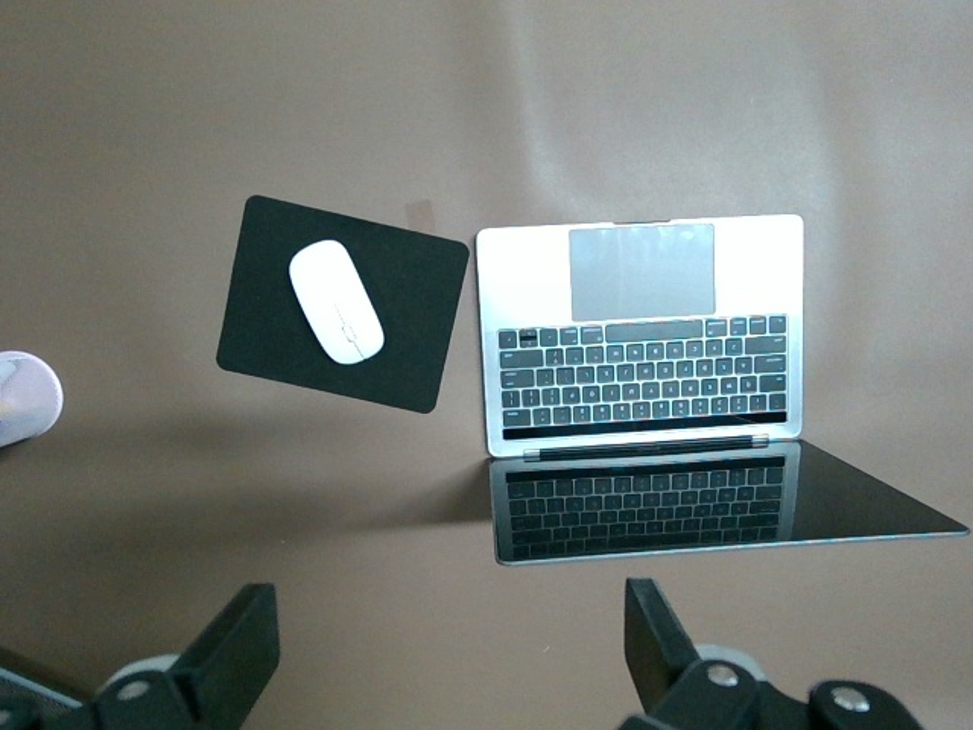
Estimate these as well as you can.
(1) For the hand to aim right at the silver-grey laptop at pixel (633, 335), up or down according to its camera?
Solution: up
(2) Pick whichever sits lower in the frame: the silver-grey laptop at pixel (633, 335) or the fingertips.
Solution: the fingertips
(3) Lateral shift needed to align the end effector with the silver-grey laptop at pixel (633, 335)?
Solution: 14.1cm to the right
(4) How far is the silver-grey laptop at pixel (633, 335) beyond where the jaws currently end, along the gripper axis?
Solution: 38.9cm
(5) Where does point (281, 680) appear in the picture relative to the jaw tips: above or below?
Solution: below
